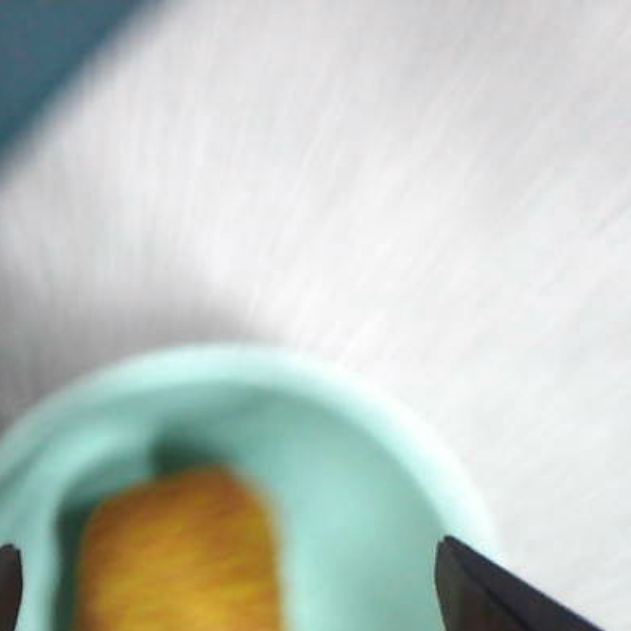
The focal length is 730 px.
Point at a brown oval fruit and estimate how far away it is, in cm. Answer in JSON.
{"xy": [182, 618], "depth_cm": 15.2}
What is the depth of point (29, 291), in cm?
20.0
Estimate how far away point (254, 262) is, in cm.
21.2
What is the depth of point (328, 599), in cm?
19.5
